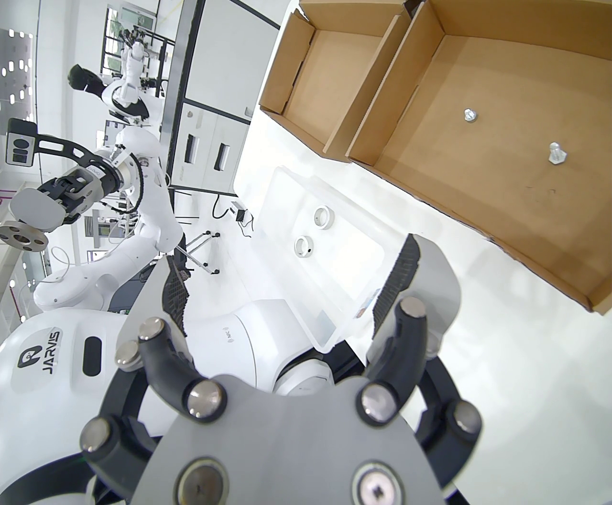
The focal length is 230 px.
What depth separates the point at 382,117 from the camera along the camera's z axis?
32.8 cm

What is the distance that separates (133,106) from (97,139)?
4.414 meters

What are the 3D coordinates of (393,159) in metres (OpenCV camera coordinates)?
(0.159, -0.136, 0.355)

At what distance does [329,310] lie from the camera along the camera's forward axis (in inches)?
18.24

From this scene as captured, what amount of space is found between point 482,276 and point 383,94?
27.2 centimetres

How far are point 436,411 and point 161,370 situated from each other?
8.3cm

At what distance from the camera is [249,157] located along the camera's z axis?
766mm

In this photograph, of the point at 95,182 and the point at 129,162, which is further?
the point at 129,162

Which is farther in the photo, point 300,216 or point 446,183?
point 300,216

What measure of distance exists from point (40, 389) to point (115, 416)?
0.367m

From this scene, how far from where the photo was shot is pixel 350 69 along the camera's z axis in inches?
16.76

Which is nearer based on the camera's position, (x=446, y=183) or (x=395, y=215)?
(x=446, y=183)

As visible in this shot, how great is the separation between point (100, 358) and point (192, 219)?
372.1 centimetres

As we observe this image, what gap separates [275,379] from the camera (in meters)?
0.456

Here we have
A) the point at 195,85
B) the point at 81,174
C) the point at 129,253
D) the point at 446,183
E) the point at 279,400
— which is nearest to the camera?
the point at 279,400

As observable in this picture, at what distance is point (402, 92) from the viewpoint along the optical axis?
0.318 m

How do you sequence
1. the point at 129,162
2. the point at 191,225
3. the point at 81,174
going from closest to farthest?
1. the point at 81,174
2. the point at 129,162
3. the point at 191,225

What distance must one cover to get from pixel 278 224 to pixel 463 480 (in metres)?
0.517

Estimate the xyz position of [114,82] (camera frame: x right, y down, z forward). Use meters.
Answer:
(-1.370, -1.264, 1.684)

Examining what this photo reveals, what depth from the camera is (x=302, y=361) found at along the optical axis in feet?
1.680

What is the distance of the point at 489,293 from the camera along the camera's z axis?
257mm

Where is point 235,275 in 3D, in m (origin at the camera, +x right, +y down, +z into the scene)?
(-0.703, 0.364, 2.796)

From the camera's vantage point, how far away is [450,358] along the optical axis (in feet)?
0.945
